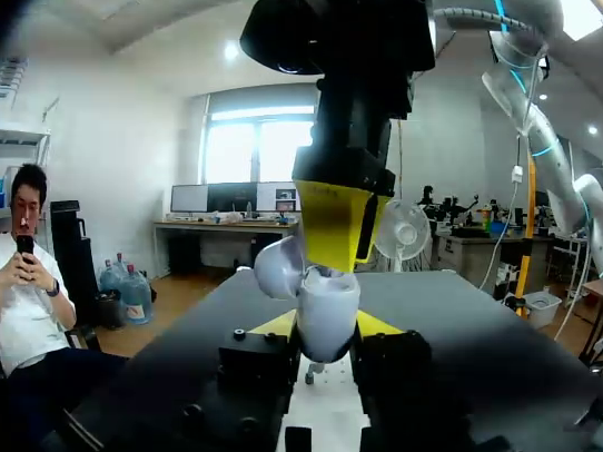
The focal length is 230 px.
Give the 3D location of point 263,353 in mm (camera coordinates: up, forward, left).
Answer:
(-44, 71, 14)

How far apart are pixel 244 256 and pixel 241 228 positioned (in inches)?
36.15

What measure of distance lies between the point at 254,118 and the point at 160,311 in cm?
260.9

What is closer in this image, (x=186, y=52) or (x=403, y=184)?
(x=186, y=52)

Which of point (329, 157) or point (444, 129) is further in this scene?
point (444, 129)

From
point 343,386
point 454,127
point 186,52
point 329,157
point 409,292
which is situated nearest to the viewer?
point 329,157

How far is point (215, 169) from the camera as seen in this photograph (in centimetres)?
309.2

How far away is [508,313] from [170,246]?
10.775 ft

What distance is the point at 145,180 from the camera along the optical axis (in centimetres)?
230.2

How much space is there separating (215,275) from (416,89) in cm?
356.3

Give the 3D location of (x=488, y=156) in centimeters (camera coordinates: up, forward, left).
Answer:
(96.1, 233.7, -253.5)

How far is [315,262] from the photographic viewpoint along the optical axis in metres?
0.090

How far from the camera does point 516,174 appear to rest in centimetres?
66.0

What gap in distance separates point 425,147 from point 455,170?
0.509 metres

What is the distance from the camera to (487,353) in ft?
0.742

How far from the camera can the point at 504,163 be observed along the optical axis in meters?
2.287

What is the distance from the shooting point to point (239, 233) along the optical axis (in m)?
2.965

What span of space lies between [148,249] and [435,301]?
9.538ft

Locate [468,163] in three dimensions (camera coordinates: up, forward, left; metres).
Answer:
(0.833, 2.419, -2.176)

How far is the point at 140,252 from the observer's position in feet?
7.396

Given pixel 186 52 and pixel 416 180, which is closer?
pixel 186 52

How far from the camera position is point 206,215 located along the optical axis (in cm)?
267.6

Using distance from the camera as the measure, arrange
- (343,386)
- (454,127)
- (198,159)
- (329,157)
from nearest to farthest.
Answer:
1. (329,157)
2. (343,386)
3. (454,127)
4. (198,159)
